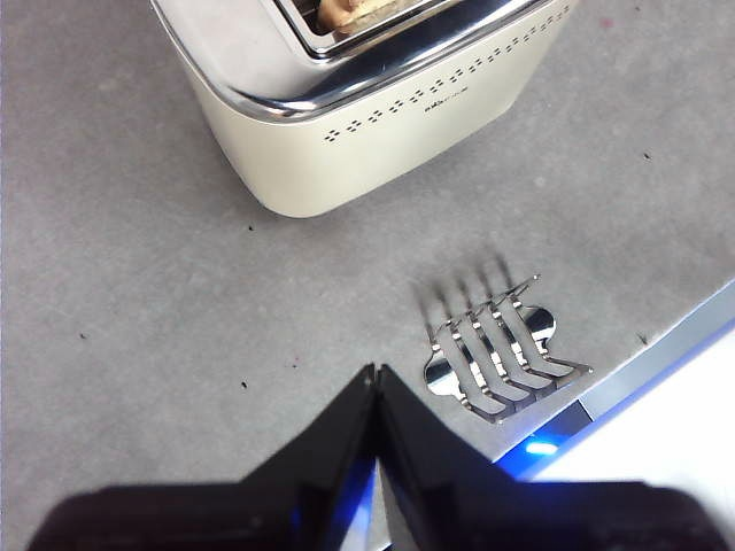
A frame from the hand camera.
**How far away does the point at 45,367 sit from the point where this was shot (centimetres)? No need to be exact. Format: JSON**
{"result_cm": 38}

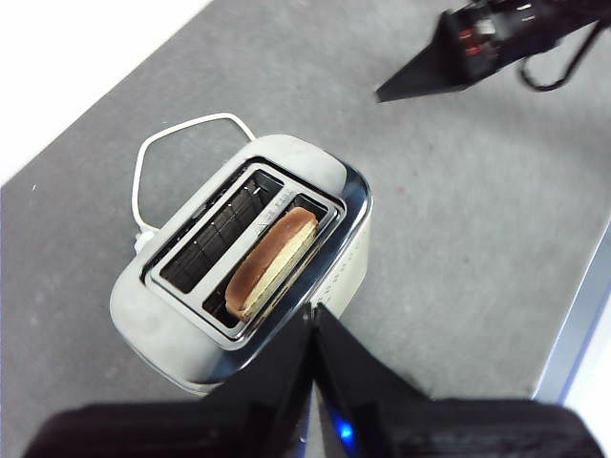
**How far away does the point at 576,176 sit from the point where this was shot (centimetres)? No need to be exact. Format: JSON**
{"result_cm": 61}

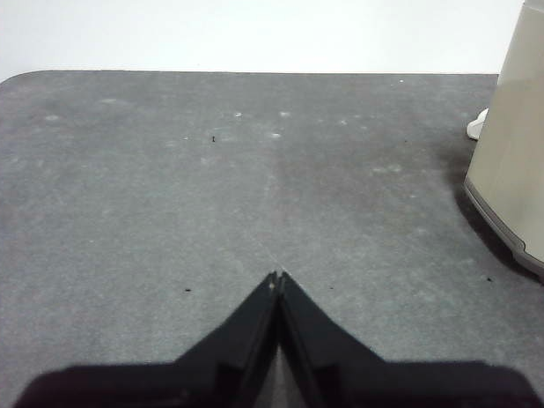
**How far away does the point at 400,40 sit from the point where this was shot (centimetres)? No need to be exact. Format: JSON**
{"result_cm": 71}

